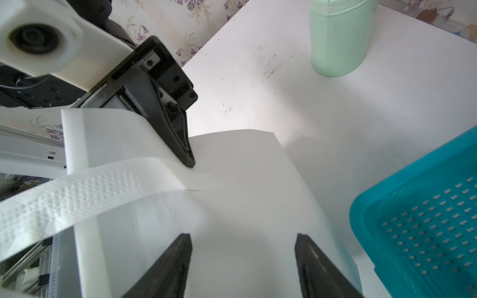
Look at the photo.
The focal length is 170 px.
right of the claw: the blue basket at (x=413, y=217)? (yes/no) Yes.
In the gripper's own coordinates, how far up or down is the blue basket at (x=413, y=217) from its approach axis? Down 10.9 centimetres.
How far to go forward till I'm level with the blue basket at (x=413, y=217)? 11.8 centimetres.
